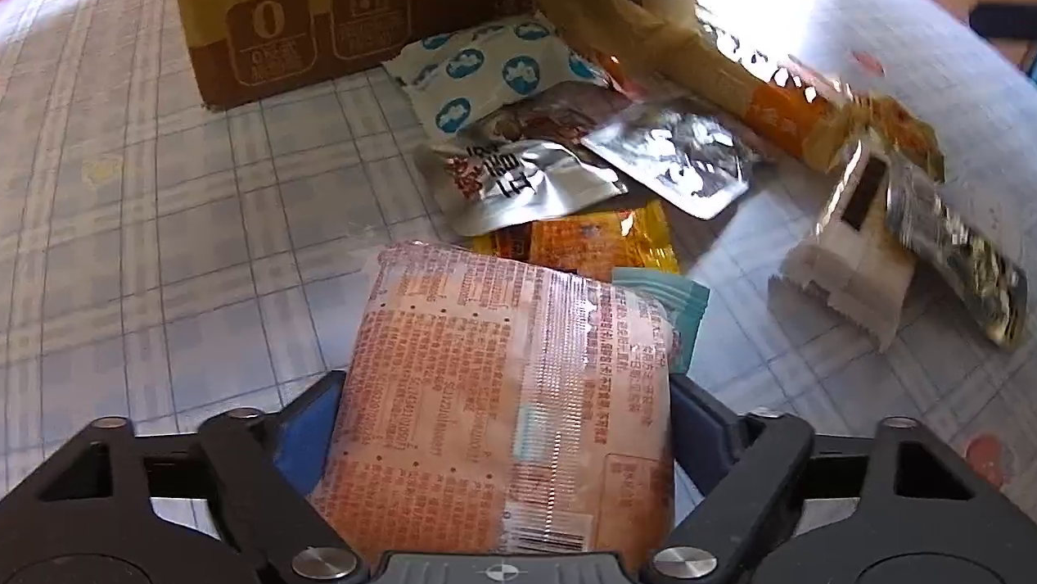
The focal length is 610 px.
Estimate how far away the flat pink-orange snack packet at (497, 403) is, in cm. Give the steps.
Real span ≈ 6.7 cm
Edge pixels: (342, 399), (667, 409)
Span in pixels = √((667 - 342)² + (409 - 399)²) = 325 px
Depth = focal length × real span / span in pixels = 610 × 6.7 / 325 = 12.6 cm
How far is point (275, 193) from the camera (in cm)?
22.8
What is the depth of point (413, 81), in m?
0.259
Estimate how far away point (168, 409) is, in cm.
16.6
